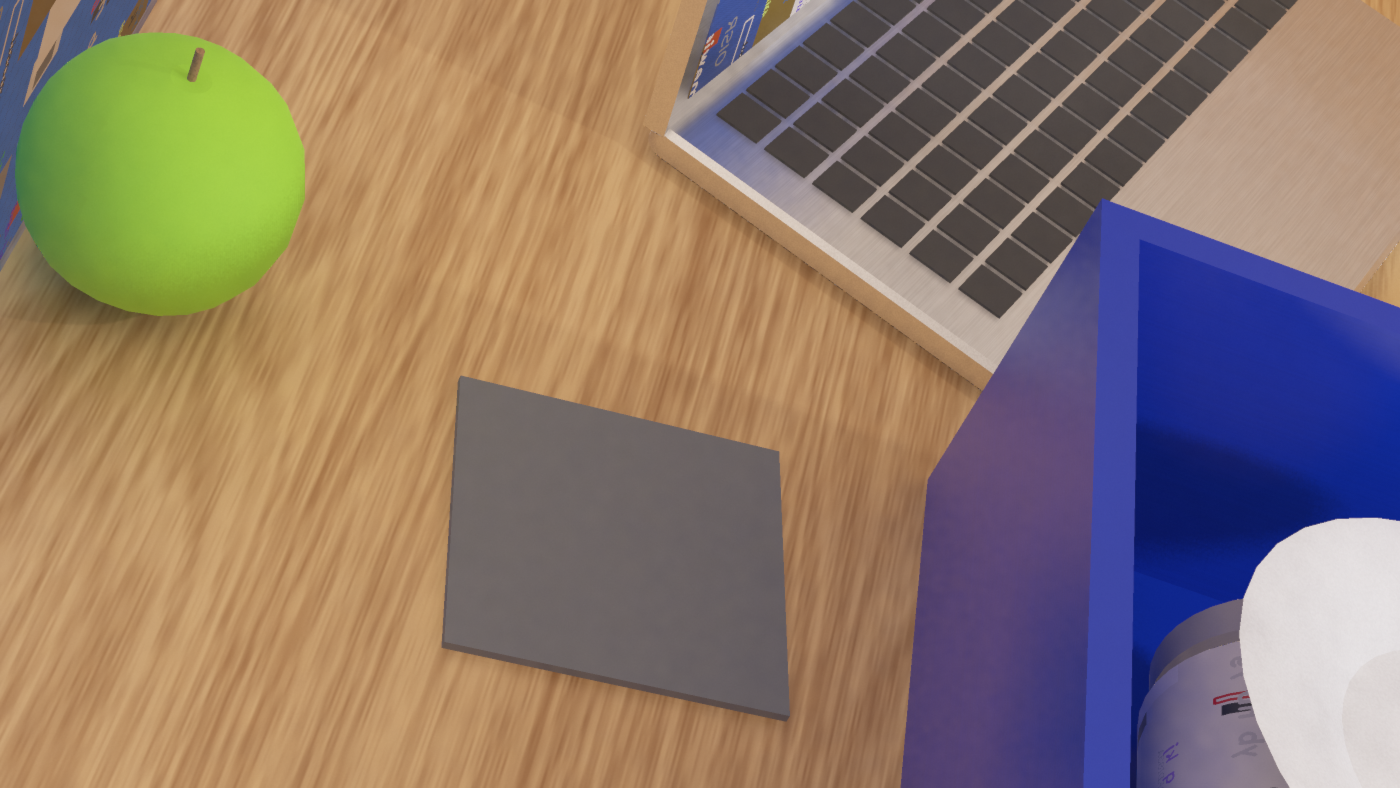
> Say the depth of the tile at (616, 550). Measure in mm.
About 824 millimetres.
> What's the distance from my viewpoint to point (62, 377)? Measure in mm.
About 800 millimetres.
> Farther one, point (451, 541) or point (913, 130)?
Point (913, 130).
> What's the depth of point (537, 451) in this frame? Measure in mm.
About 838 millimetres.
> the camera and point (868, 550) more than 500 millimetres apart?
Yes.
